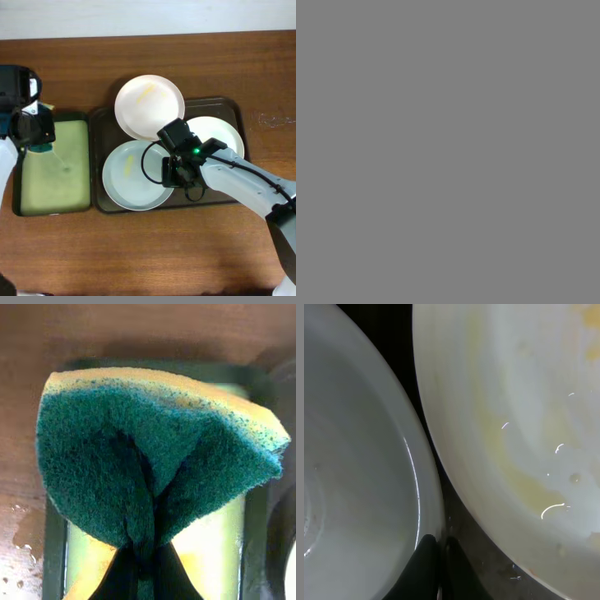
How far do I shift left or right to line up with the smeared plate located at x=564, y=427?
=> 4 centimetres right
up or down, gripper frame, gripper line to the smeared plate located at x=564, y=427, how far
=> 4 centimetres up
